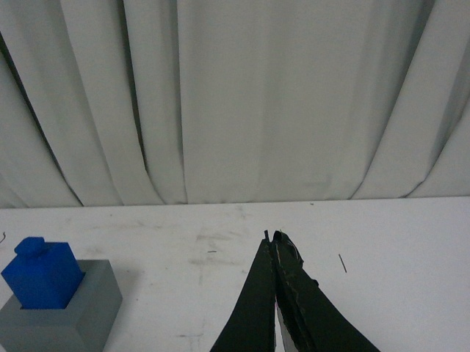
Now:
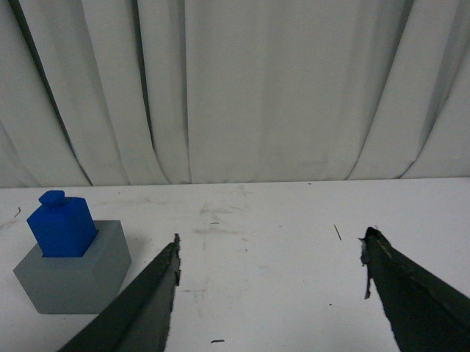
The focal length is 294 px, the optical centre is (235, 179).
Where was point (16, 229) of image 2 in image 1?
[2, 257]
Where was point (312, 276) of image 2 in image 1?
hidden
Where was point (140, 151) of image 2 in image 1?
[132, 173]
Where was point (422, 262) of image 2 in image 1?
[434, 299]
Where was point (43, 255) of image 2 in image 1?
[22, 307]
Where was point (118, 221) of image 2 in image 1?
[107, 261]
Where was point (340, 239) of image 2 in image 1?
[345, 271]
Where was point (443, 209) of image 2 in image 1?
[453, 234]
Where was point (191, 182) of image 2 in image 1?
[187, 203]
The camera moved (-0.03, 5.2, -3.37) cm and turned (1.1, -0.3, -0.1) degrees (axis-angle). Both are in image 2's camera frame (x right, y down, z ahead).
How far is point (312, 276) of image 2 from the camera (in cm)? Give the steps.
In image 1: hidden, so can't triangulate
Depth ≈ 41.1 cm
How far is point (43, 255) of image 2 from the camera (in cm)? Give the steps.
In image 1: (22, 307)
Lens distortion: small
Corrected for the turn = (22, 307) rotated by (-1.1, 0.3, 0.1) degrees = (22, 313)
Parallax in y = 313 − 255 = 58 px
Pixels from centre = 313 − 179 = 134 px
Depth = (focal length × move down − pixels from centre × move ahead) ÷ parallax = (294 × 5.2 − 134 × (-3.37)) ÷ 58 = (1528.8 − (-451.58)) ÷ 58 = 1980.38 ÷ 58 = 34.1 cm
